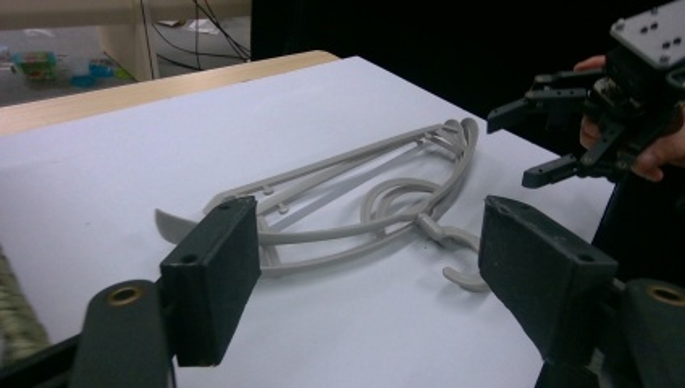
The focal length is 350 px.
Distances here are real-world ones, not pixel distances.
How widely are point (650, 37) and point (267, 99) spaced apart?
42.4cm

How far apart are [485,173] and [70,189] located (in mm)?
472

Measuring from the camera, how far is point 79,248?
0.269 m

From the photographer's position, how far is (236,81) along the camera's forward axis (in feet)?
1.866

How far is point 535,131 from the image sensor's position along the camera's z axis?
2.908 ft

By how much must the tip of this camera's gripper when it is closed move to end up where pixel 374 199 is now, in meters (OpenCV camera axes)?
(0.024, -0.002, 0.261)

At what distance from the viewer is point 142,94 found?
485 mm

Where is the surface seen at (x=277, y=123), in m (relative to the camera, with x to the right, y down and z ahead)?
(-0.087, -0.094, 0.467)

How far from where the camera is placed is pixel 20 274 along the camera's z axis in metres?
0.244

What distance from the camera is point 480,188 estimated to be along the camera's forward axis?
450mm

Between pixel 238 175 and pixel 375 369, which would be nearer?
pixel 375 369

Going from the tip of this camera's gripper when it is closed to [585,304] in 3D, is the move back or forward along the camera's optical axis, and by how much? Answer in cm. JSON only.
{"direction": "back", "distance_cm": 4.4}

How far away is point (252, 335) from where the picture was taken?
24.5 cm

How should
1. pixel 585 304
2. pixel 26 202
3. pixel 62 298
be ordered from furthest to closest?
pixel 26 202 → pixel 62 298 → pixel 585 304

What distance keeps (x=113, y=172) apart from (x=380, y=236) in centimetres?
26.7

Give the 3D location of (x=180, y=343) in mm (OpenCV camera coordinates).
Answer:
(-33, 30, 70)

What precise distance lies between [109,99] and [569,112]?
54.0cm

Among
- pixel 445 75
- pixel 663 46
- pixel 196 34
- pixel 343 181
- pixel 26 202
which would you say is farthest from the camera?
pixel 196 34

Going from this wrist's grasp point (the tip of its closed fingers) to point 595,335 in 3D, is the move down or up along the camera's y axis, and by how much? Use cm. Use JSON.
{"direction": "down", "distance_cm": 2.1}

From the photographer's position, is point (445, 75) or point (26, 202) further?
point (445, 75)

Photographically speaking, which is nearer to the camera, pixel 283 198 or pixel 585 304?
pixel 585 304

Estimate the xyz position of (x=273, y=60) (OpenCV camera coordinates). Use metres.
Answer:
(-0.131, -0.255, 0.668)

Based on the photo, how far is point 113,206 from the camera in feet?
1.007

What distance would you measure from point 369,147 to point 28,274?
331 mm

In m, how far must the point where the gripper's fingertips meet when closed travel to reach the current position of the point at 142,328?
0.072

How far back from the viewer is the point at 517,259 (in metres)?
0.085

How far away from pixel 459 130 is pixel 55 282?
46.7 cm
